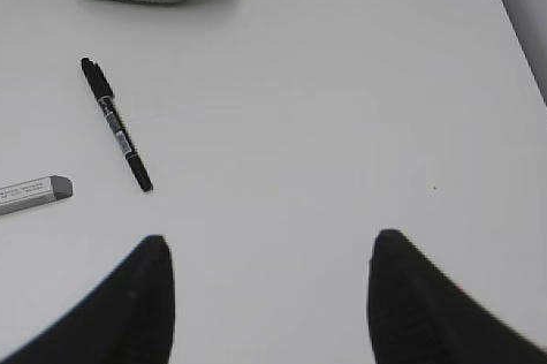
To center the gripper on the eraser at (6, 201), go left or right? left
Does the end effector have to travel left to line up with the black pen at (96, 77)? yes
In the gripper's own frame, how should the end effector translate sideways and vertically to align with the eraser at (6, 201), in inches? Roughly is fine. 7 in left, then 4 in down
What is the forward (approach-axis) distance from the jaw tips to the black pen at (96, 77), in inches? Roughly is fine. ~13 in
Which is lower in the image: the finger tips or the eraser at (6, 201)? the finger tips
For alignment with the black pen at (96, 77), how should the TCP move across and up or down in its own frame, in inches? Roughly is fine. 5 in left, then 2 in down
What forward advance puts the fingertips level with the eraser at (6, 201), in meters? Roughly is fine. ~0.23 m
